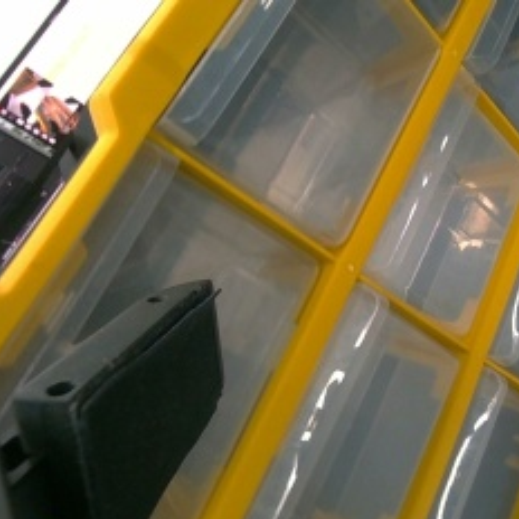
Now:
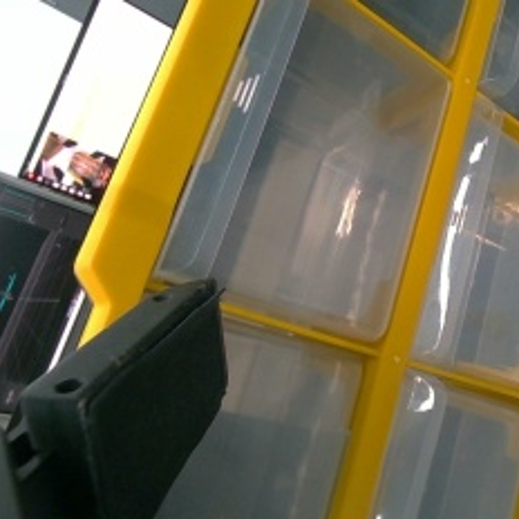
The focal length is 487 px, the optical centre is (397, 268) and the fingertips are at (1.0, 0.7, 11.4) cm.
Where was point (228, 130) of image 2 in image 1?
[247, 23]
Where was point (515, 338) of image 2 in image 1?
[457, 289]
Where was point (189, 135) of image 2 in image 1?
[213, 16]
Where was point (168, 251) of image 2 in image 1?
[176, 106]
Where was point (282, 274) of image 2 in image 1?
[268, 180]
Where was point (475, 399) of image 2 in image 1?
[412, 330]
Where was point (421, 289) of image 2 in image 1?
[384, 214]
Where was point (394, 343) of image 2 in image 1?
[351, 253]
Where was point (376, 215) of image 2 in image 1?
[355, 154]
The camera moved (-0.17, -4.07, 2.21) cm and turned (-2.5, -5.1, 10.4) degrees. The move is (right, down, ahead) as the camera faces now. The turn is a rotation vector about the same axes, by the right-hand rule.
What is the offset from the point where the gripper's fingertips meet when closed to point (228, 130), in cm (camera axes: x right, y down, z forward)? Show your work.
Same point in image 1: (247, 23)
Lens distortion: small
Without the rotation = (247, 23) rotated by (2.5, 5.1, -10.4) degrees = (247, 30)
Disparity in y = 30 − 130 = -100 px
Pixels from centre = 30 − 268 = -238 px
Depth = (focal length × move down − pixels from centre × move ahead) / disparity = (487 × (-4.07) − (-238) × 2.21) / (-100) = (-1982.09 − (-525.98)) / (-100) = -1456.11 / (-100) = 14.6 cm
Right of the camera = (x − centre x) × depth / focal length = (228 − 397) × 14.6 / 487 = -5.1 cm
Down from the camera = (y − centre y) × depth / focal length = (130 − 268) × 14.6 / 487 = -4.1 cm
From the fingertips = (right, down, depth) − fingertips = (-5.1, -4.1, 14.6) − (1.0, 0.7, 11.4) = (-6.1, -4.8, 3.2) cm
Would closing now pinch that exact spot? no
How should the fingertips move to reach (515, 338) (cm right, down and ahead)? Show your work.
Same point in image 1: (457, 289)
Lens distortion: small
Without the rotation = (457, 289) rotated by (2.5, 5.1, -10.4) degrees = (502, 253)
Disparity in y = 253 − 338 = -85 px
Pixels from centre = 253 − 268 = -15 px
Depth = (focal length × move down − pixels from centre × move ahead) / disparity = (487 × (-4.07) − (-15) × 2.21) / (-85) = (-1982.09 − (-33.15)) / (-85) = -1948.94 / (-85) = 22.9 cm
Right of the camera = (x − centre x) × depth / focal length = (515 − 397) × 22.9 / 487 = 5.5 cm
Down from the camera = (y − centre y) × depth / focal length = (338 − 268) × 22.9 / 487 = 3.3 cm
From the fingertips = (right, down, depth) − fingertips = (5.5, 3.3, 22.9) − (1.0, 0.7, 11.4) = (4.5, 2.6, 11.5) cm
Would closing now pinch that exact spot? no
